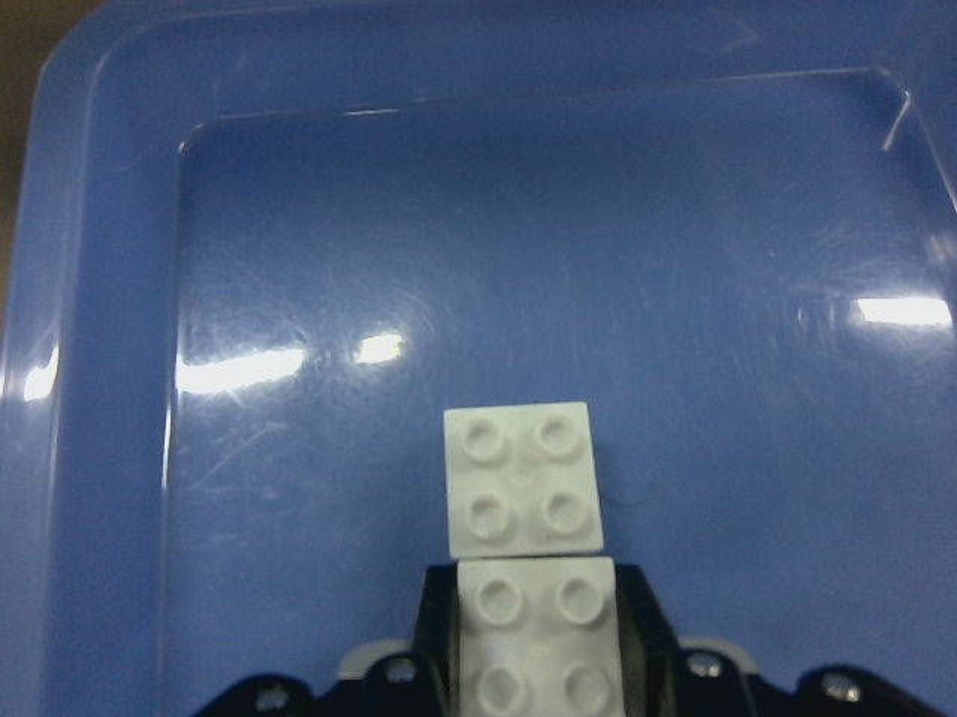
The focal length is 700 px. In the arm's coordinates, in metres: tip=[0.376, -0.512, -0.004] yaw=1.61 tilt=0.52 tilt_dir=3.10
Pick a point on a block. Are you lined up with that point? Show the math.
Block: pixel (519, 463)
Spot straight below the gripper: (532, 608)
Offset right in the picture ~ -0.004 m
Offset up in the picture ~ 0.028 m
Picture right, in the arm's axes = (cos(yaw), sin(yaw)) = (cos(1.61), sin(1.61)) = (-0.039, 0.999)
Picture up, in the arm's axes = (-sin(yaw), cos(yaw)) = (-0.999, -0.039)
Move = offset right * picture right + offset up * picture up = -0.004 * (-0.039, 0.999) + 0.028 * (-0.999, -0.039) = (-0.028, -0.005) m
Goal = tip + move = (0.376, -0.512) + (-0.028, -0.005) = (0.348, -0.517) m
Length of the move = sqrt((-0.028)**2 + (-0.005)**2) = 0.028 m
Lined up (within 0.02 m)? 0.028 >= 0.02, so no
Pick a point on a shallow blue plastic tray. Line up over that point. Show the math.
Shallow blue plastic tray: pixel (317, 224)
Spot straight below the gripper: (532, 608)
Offset right in the picture ~ -0.055 m
Offset up in the picture ~ 0.100 m
Picture right, in the arm's axes = (cos(yaw), sin(yaw)) = (cos(1.61), sin(1.61)) = (-0.039, 0.999)
Picture up, in the arm's axes = (-sin(yaw), cos(yaw)) = (-0.999, -0.039)
Move = offset right * picture right + offset up * picture up = -0.055 * (-0.039, 0.999) + 0.100 * (-0.999, -0.039) = (-0.098, -0.059) m
Goal = tip + move = (0.376, -0.512) + (-0.098, -0.059) = (0.278, -0.571) m
Length of the move = sqrt((-0.098)**2 + (-0.059)**2) = 0.114 m
Lined up before the move (within 0.02 m)? 0.114 >= 0.02, so no
